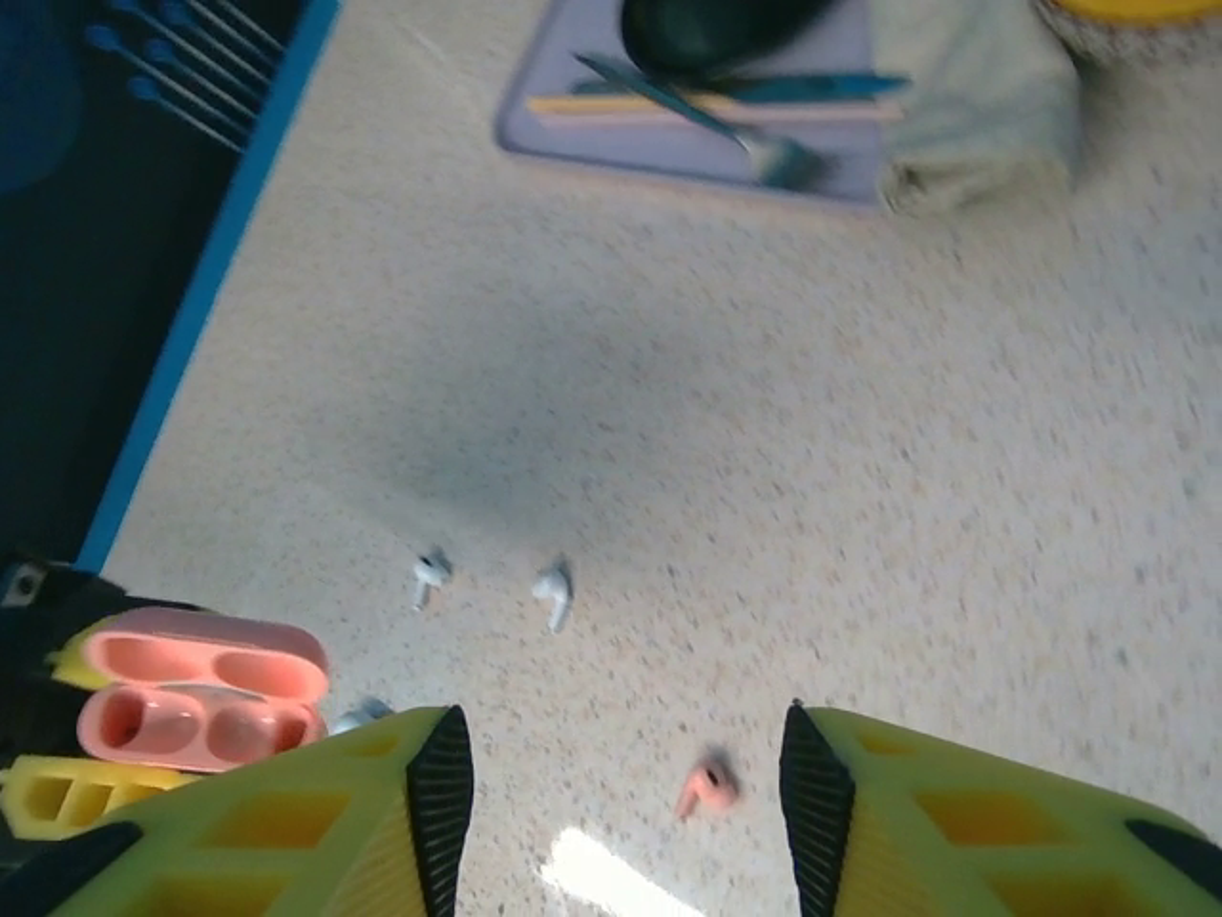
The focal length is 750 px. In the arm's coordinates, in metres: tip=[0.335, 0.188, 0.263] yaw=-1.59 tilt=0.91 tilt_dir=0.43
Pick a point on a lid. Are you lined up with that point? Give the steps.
Lid: pixel (155, 644)
Where the gripper would land if lowered vertically: (927, 724)
Gap right in the image ~ -0.150 m
Gap up in the image ~ 0.021 m
Image right, in the arm's axes = (cos(yaw), sin(yaw)) = (cos(-1.59), sin(-1.59)) = (-0.019, -1.000)
Image up, in the arm's axes = (-sin(yaw), cos(yaw)) = (1.000, -0.019)
Move = gap right * image right + gap up * image up = -0.150 * (-0.019, -1.000) + 0.021 * (1.000, -0.019) = (0.024, 0.150) m
Goal = tip + move = (0.335, 0.188) + (0.024, 0.150) = (0.359, 0.338) m
Distance to move = sqrt(0.024**2 + 0.150**2) = 0.152 m
Lined up (within 0.02 m)? 0.152 >= 0.02, so no
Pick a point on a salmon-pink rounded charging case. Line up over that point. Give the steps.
Salmon-pink rounded charging case: pixel (214, 692)
Where the gripper would land if lowered vertically: (927, 724)
Gap right in the image ~ -0.149 m
Gap up in the image ~ 0.009 m
Image right, in the arm's axes = (cos(yaw), sin(yaw)) = (cos(-1.59), sin(-1.59)) = (-0.019, -1.000)
Image up, in the arm's axes = (-sin(yaw), cos(yaw)) = (1.000, -0.019)
Move = gap right * image right + gap up * image up = -0.149 * (-0.019, -1.000) + 0.009 * (1.000, -0.019) = (0.012, 0.149) m
Goal = tip + move = (0.335, 0.188) + (0.012, 0.149) = (0.347, 0.337) m
Distance to move = sqrt(0.012**2 + 0.149**2) = 0.149 m
Lined up already (within 0.02 m)? 0.149 >= 0.02, so no
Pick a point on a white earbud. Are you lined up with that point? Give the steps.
White earbud: pixel (554, 583)
Where the gripper would land if lowered vertically: (927, 724)
Gap right in the image ~ -0.175 m
Gap up in the image ~ 0.072 m
Image right, in the arm's axes = (cos(yaw), sin(yaw)) = (cos(-1.59), sin(-1.59)) = (-0.019, -1.000)
Image up, in the arm's axes = (-sin(yaw), cos(yaw)) = (1.000, -0.019)
Move = gap right * image right + gap up * image up = -0.175 * (-0.019, -1.000) + 0.072 * (1.000, -0.019) = (0.075, 0.174) m
Goal = tip + move = (0.335, 0.188) + (0.075, 0.174) = (0.410, 0.362) m
Distance to move = sqrt(0.075**2 + 0.174**2) = 0.189 m
Lined up (within 0.02 m)? 0.189 >= 0.02, so no
